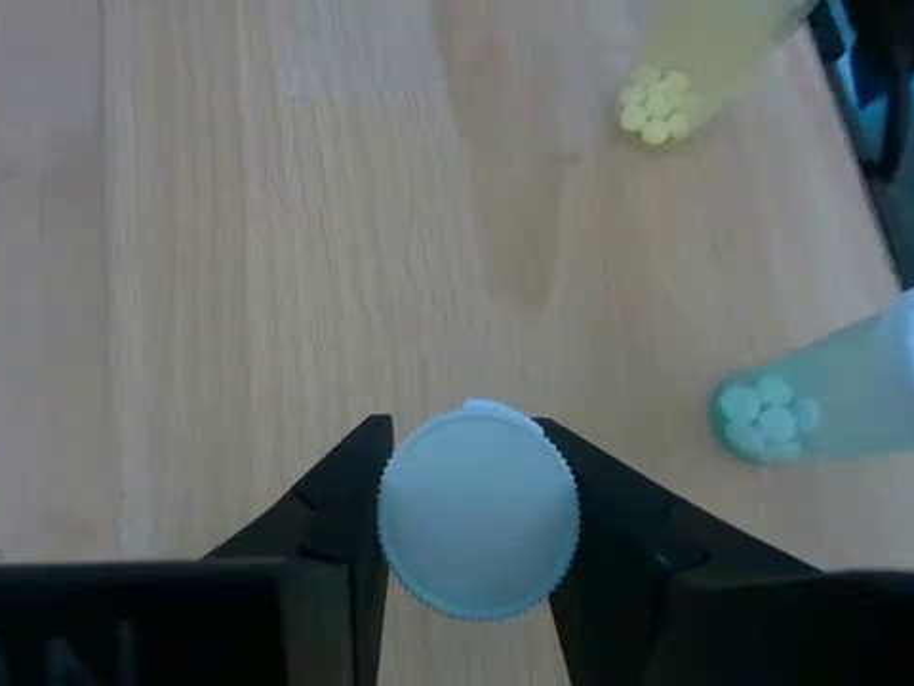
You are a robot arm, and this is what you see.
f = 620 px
* **bottle position in the image:** (478,513)
